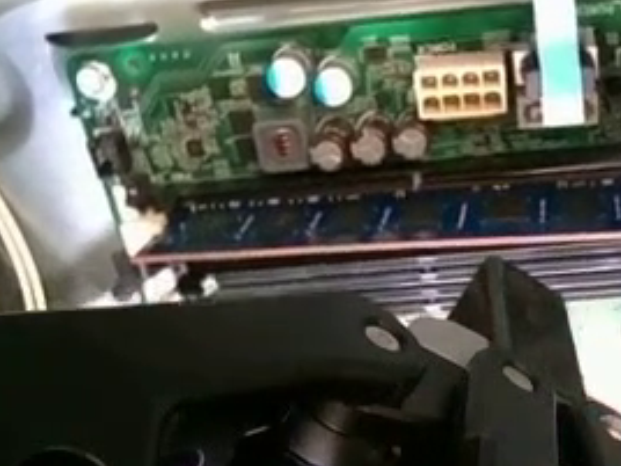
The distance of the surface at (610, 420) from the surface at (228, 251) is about 3.7 inches.
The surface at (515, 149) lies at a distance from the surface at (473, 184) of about 0.6 inches.
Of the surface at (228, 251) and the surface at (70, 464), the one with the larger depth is the surface at (228, 251).
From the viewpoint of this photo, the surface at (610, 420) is 4.7 inches away.
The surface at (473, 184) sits 7.8 inches from the camera.
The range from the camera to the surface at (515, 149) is 8.1 inches.
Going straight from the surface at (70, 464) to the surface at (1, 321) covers 0.7 inches.
